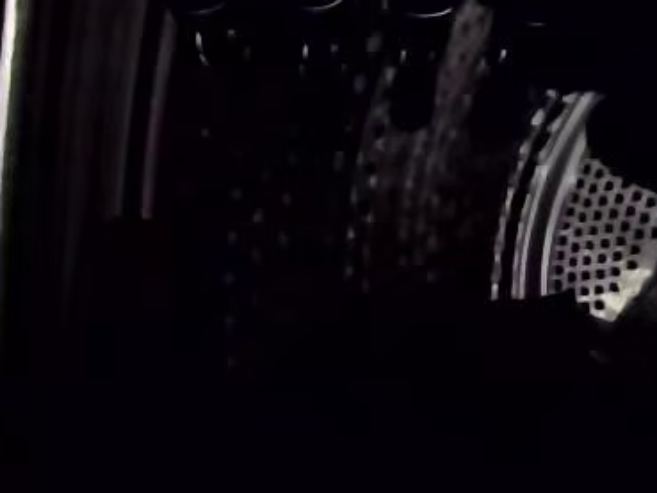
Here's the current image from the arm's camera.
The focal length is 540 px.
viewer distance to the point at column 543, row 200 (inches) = 17.2
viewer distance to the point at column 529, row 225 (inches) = 17.2
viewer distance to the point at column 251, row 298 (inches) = 4.4
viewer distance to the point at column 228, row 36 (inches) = 4.1
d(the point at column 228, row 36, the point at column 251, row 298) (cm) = 5.0
